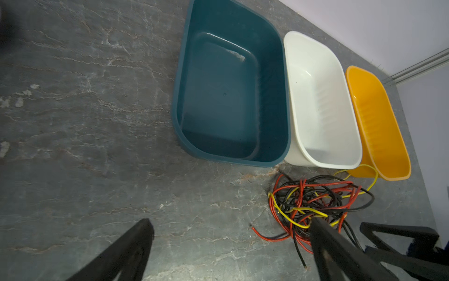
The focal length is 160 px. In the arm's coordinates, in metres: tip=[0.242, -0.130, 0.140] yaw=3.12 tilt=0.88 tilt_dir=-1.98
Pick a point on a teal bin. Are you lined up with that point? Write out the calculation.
Teal bin: pixel (231, 106)
Spot straight below the gripper: (183, 211)
Offset right in the picture ≈ 0.068 m
Offset up in the picture ≈ 0.154 m
Picture right, in the arm's axes = (cos(yaw), sin(yaw)) = (cos(3.12), sin(3.12)) = (-1.000, 0.022)
Picture up, in the arm's axes = (-sin(yaw), cos(yaw)) = (-0.022, -1.000)
Move = offset right * picture right + offset up * picture up = 0.068 * (-1.000, 0.022) + 0.154 * (-0.022, -1.000) = (-0.071, -0.153) m
Target = tip + move = (0.242, -0.130) + (-0.071, -0.153) = (0.171, -0.283) m
Distance to move = sqrt((-0.071)^2 + (-0.153)^2) = 0.169 m
Lined up (within 0.02 m)? 0.169 >= 0.02, so no
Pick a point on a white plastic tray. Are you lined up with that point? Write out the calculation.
White plastic tray: pixel (326, 144)
Spot straight below the gripper: (183, 211)
Offset right in the picture ≈ 0.291 m
Offset up in the picture ≈ 0.114 m
Picture right, in the arm's axes = (cos(yaw), sin(yaw)) = (cos(3.12), sin(3.12)) = (-1.000, 0.022)
Picture up, in the arm's axes = (-sin(yaw), cos(yaw)) = (-0.022, -1.000)
Move = offset right * picture right + offset up * picture up = 0.291 * (-1.000, 0.022) + 0.114 * (-0.022, -1.000) = (-0.294, -0.108) m
Target = tip + move = (0.242, -0.130) + (-0.294, -0.108) = (-0.052, -0.238) m
Distance to move = sqrt((-0.294)^2 + (-0.108)^2) = 0.313 m
Lined up (within 0.02 m)? 0.313 >= 0.02, so no
